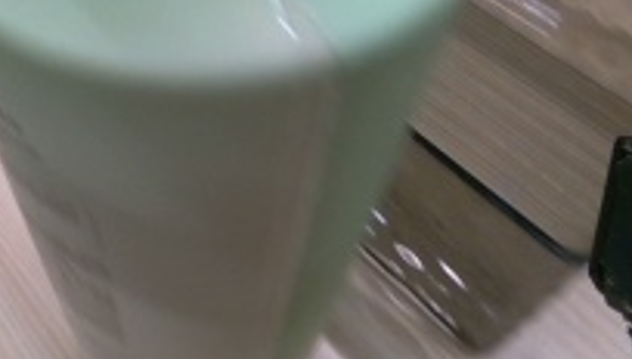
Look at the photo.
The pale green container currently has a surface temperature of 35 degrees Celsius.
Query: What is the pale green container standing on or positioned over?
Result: The pale green container is over a light surface with a wood-grain pattern.
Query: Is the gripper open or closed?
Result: It cannot be determined from this view.
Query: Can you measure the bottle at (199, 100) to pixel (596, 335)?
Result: 22.2 centimeters
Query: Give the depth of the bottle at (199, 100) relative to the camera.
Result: 8.0 centimeters
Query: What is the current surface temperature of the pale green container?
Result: The surface temperature of the pale green container is 35 degrees Celsius.
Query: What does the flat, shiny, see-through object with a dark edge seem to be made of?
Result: It seems to be made of clear plastic or glass.
